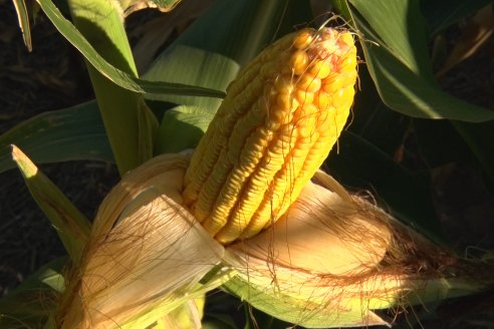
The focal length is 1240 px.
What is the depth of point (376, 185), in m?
0.93
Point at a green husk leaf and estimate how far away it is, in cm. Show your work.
Position in the image: (55, 207)
Edge pixels: (12, 145), (83, 249)
Size in pixels = √((83 - 12)² + (249 - 145)²) = 126 px
Physical size ≈ 8.0 cm
Depth = focal length × physical size / size in pixels = 1240 × 8.0 / 126 = 78.7 cm
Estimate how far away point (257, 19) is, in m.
0.88
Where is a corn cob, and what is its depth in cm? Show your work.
Position in the image: (271, 132)
Edge pixels: (207, 229), (339, 32)
Size in pixels = √((339 - 207)² + (229 - 32)²) = 237 px
Physical size ≈ 12.6 cm
Depth = focal length × physical size / size in pixels = 1240 × 12.6 / 237 = 65.9 cm
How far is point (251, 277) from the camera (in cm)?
74.4
